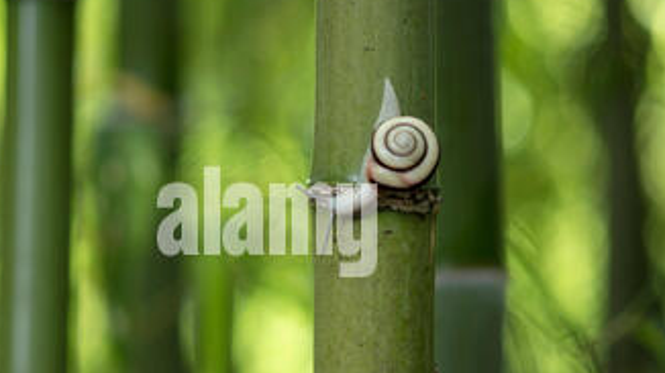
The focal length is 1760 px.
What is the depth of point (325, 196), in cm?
48.7
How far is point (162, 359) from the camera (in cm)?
91.9
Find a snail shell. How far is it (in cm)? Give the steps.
Position in the image: (402, 153)
Endpoints: (374, 180), (429, 127)
Span in the image = √((429 − 374)² + (180 − 127)²) = 76 px
Physical span ≈ 2.1 cm
Distance = focal length × physical span / span in the image = 1760 × 2.1 / 76 = 48.6 cm
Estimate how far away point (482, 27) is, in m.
0.626
